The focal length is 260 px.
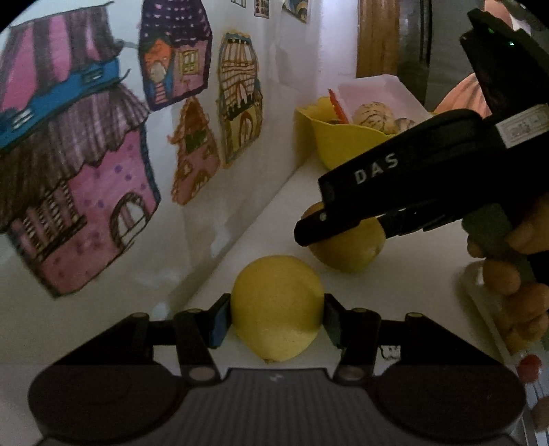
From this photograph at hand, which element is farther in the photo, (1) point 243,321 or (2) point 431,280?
(2) point 431,280

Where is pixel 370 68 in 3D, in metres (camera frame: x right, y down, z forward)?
(0.170, -0.302, 0.363)

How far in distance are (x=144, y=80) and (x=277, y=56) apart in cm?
19.9

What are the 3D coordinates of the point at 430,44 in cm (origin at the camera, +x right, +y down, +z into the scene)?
(40.6, -50.1, 42.7)

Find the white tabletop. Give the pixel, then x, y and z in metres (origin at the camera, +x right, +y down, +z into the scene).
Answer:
(411, 285), at (0.119, 0.044, 0.197)

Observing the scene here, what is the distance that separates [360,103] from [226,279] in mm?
264

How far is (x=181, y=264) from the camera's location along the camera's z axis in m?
0.148

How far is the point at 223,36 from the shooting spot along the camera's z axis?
12.7 cm

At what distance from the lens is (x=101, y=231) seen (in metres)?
0.091

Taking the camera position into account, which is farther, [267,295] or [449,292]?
[449,292]

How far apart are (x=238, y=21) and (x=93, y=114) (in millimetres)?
139

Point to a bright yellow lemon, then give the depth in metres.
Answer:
[276,305], 0.118 metres

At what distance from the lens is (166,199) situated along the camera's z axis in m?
0.123

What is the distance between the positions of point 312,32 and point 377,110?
0.200m

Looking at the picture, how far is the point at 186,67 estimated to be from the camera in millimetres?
104

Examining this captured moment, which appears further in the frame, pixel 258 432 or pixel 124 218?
pixel 124 218

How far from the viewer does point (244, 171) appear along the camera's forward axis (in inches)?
8.28

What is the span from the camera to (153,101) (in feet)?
0.306

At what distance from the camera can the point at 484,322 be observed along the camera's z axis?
6.17 inches
